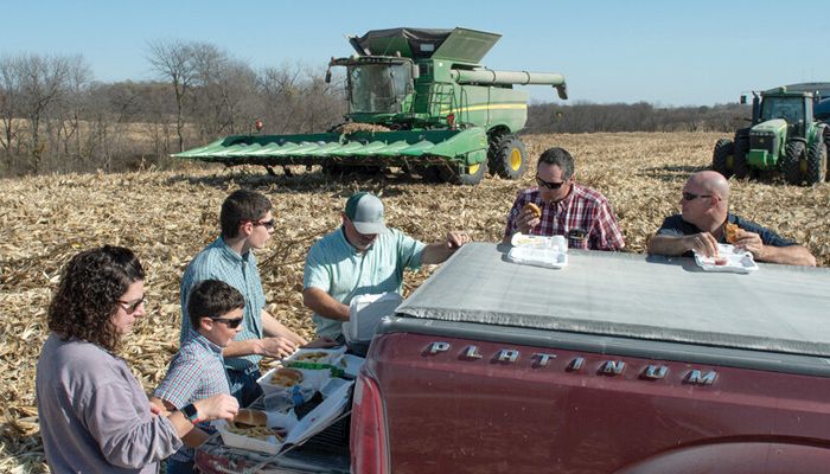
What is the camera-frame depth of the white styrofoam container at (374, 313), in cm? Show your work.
Opposite edges: (389, 292), (348, 342)
Actual size parallel to the image plane ≈ 33.7 cm
Apparent size = √((389 - 348)² + (342 - 292)²) = 65 px
Focal length ≈ 740 px
Distance = focal length · actual size / apparent size = 740 · 33.7 / 65 = 383.7 cm
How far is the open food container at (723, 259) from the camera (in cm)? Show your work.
Opposite edges: (694, 260), (757, 263)
Actual size parallel to the image plane ≈ 28.7 cm
Apparent size = √((757 - 694)² + (263 - 260)²) = 63 px
Distance = focal length · actual size / apparent size = 740 · 28.7 / 63 = 337.1 cm
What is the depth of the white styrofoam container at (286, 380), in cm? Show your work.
Opposite edges: (257, 382), (330, 374)
Actual size parallel to the image plane ≈ 35.7 cm
Apparent size = √((330 - 257)² + (382 - 374)²) = 73 px
Distance = focal length · actual size / apparent size = 740 · 35.7 / 73 = 361.9 cm
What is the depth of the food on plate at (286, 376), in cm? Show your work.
Opposite edges: (273, 374), (303, 380)
Actual size parallel to the image plane ≈ 14.9 cm
Apparent size = √((303 - 273)² + (380 - 374)²) = 31 px
Distance = focal length · actual size / apparent size = 740 · 14.9 / 31 = 355.7 cm
